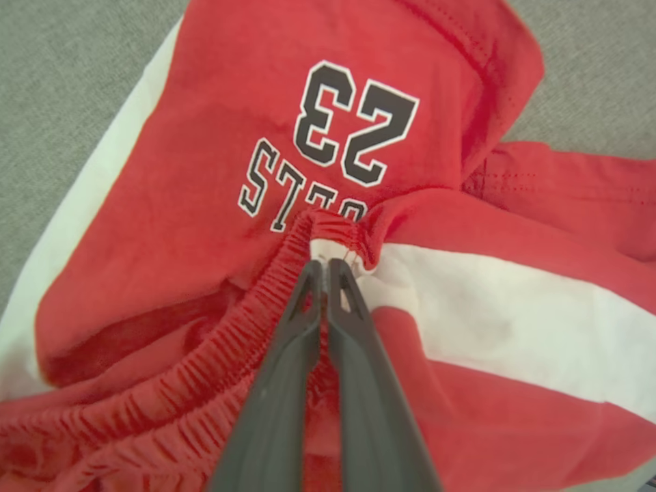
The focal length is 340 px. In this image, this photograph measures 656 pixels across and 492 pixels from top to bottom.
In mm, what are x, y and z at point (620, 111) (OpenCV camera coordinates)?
(132, -61, 147)

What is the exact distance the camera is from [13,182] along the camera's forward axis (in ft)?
0.37

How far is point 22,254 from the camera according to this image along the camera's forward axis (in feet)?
0.38

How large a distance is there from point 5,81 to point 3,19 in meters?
0.02

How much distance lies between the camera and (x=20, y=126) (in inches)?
4.43

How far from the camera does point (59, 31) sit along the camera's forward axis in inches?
4.51

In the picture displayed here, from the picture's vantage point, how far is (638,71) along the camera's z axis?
0.485 feet

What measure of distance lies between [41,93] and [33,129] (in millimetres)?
13

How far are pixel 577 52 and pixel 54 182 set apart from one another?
21.6cm

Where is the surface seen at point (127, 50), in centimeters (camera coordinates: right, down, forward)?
(-7.2, -7.1, 11.7)

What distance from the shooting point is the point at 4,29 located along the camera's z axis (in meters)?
0.11

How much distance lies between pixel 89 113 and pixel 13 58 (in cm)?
3.4

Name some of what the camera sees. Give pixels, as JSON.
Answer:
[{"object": "elastic waistband", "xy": [266, 293]}]

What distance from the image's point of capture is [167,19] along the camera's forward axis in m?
0.12

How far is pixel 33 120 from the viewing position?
0.11 m
